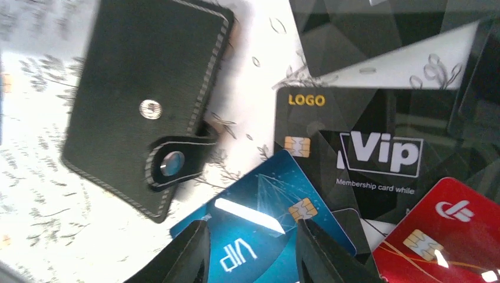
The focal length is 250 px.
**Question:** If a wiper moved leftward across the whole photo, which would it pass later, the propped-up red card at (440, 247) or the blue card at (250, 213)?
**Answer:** the blue card

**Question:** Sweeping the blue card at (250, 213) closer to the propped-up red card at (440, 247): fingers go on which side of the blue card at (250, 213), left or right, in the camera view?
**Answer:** left

